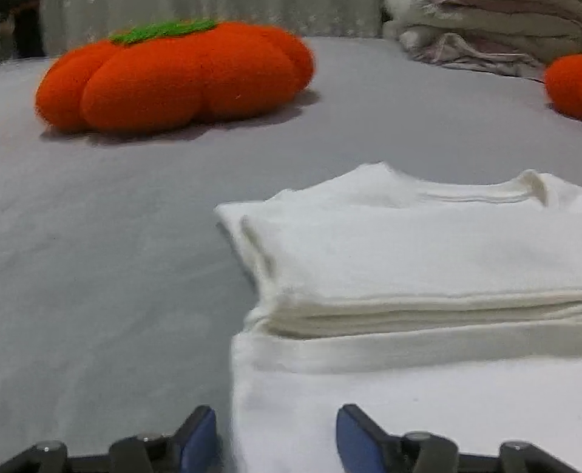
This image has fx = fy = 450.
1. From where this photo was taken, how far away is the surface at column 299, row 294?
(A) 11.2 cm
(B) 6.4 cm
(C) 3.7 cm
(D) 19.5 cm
D
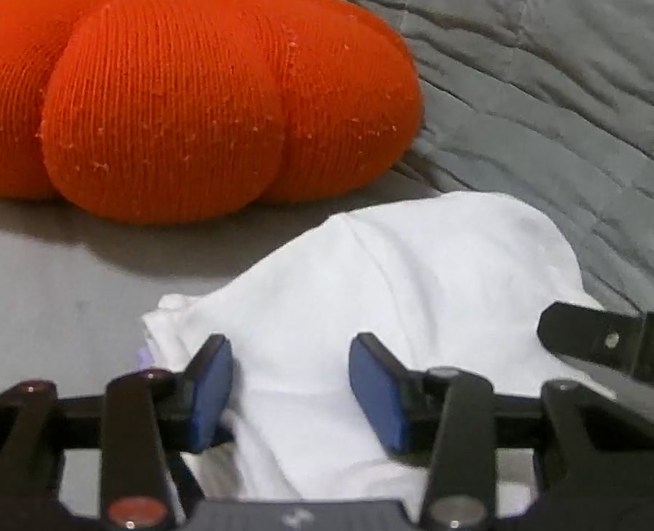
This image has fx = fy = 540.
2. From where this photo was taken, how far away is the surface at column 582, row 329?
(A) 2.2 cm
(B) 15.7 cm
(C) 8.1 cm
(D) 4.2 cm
B
